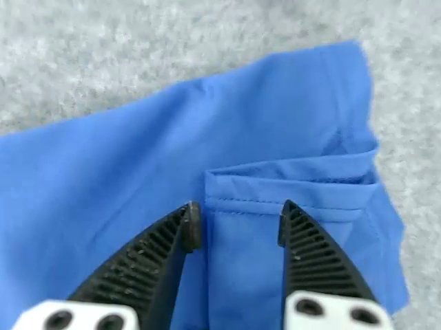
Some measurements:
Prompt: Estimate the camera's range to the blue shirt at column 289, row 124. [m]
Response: Approx. 0.15 m

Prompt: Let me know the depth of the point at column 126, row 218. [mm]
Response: Approx. 132 mm

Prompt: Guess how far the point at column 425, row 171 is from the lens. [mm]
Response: Approx. 173 mm

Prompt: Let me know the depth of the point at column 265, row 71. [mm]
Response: Approx. 147 mm

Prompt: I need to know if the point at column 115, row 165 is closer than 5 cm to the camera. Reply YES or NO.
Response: NO

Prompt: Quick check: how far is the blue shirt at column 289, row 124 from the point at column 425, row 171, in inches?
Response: Approx. 3 in

